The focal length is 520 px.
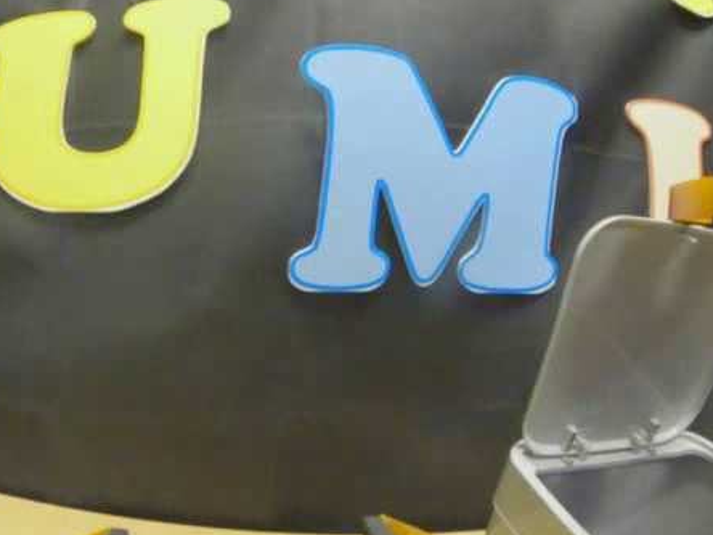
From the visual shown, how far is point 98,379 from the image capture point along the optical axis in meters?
0.593

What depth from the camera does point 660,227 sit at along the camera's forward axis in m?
0.385

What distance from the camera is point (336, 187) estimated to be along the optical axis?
2.106ft

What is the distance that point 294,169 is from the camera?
634mm

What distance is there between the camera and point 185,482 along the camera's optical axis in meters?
0.620

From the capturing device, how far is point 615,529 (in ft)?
1.379

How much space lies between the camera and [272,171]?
0.629m

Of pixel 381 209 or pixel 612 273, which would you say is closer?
pixel 612 273

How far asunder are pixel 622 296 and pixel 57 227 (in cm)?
63.9

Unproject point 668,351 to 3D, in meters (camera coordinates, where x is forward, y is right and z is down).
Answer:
(0.417, 0.301, 0.078)

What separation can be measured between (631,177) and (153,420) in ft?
2.680

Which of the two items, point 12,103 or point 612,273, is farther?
point 12,103

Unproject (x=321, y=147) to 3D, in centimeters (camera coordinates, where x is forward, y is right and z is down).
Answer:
(64.0, -3.9, -17.4)

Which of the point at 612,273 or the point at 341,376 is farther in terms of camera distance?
the point at 341,376

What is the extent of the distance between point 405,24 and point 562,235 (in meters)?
0.397

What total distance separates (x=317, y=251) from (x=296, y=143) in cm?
15.8

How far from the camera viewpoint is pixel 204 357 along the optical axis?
61.8 cm

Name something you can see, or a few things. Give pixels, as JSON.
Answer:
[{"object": "white garbage bin", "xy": [647, 530]}]
